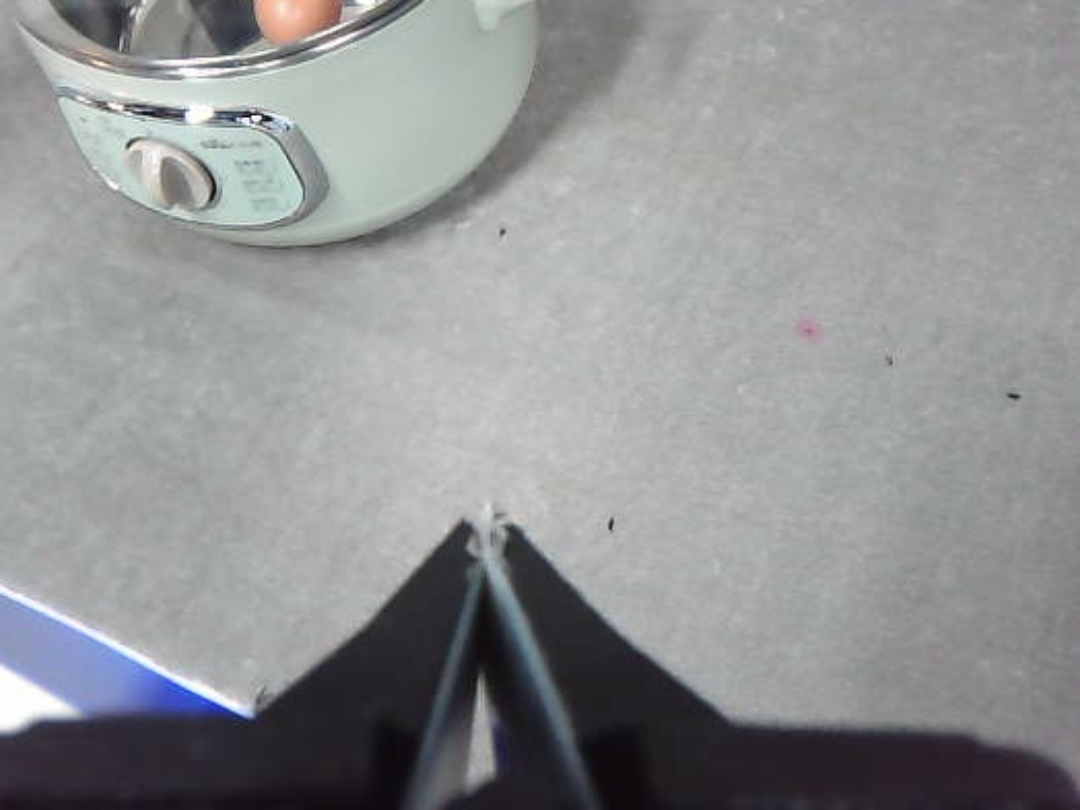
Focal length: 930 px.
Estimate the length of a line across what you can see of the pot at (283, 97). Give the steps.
Actual span ~ 22.7 cm
Edges: (36, 58), (534, 58)
Span in the image = 534 - 36 = 498 px
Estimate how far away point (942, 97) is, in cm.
48.4
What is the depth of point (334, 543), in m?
0.41
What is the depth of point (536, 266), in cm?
46.4
